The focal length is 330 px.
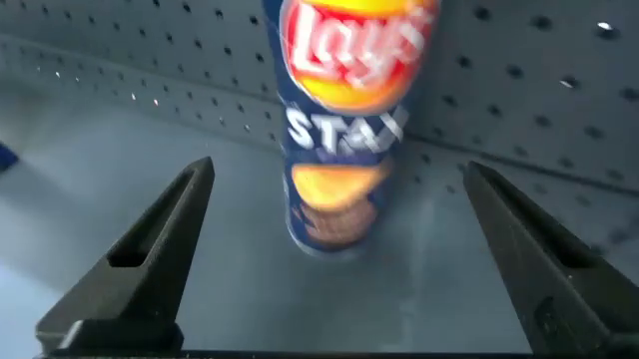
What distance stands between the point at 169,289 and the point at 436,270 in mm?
180

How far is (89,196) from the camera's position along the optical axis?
0.922 ft

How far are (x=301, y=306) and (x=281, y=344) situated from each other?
2.4 centimetres

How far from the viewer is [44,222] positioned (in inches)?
10.52

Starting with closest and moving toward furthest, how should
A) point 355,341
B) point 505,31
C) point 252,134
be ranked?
point 505,31, point 355,341, point 252,134

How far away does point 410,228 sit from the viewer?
0.762 ft

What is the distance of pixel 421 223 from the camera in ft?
0.763

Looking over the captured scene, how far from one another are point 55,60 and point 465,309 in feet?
1.412

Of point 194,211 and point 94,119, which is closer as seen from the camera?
point 194,211

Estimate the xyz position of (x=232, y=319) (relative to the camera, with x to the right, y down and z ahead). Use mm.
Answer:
(-55, 86, 203)

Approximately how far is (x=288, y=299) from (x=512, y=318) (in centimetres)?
13.8

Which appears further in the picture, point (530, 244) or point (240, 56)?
point (240, 56)

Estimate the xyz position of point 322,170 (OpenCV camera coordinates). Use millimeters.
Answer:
(1, -5, 153)

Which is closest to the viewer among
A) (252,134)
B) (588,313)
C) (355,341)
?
(588,313)

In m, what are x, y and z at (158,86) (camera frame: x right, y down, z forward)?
(-0.144, -0.085, 0.288)

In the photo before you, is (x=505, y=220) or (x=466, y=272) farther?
(x=466, y=272)

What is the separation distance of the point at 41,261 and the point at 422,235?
28.4 centimetres

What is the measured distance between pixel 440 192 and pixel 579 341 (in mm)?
164

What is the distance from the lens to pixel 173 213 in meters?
0.088

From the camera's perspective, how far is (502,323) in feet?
0.642

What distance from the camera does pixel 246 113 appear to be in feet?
0.869

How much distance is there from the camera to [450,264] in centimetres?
21.8

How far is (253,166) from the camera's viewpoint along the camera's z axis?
27.4 cm
